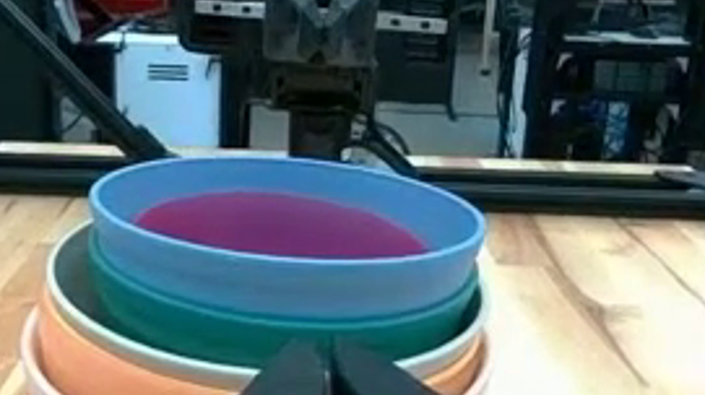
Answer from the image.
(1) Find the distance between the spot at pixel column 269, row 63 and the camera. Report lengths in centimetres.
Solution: 57.3 cm
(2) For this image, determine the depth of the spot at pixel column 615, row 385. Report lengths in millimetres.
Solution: 493 mm
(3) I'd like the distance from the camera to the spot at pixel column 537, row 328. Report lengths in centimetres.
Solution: 55.9 cm
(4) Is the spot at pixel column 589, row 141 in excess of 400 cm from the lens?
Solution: no
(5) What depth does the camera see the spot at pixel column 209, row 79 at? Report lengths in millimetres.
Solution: 2135 mm
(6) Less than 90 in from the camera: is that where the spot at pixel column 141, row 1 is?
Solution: no
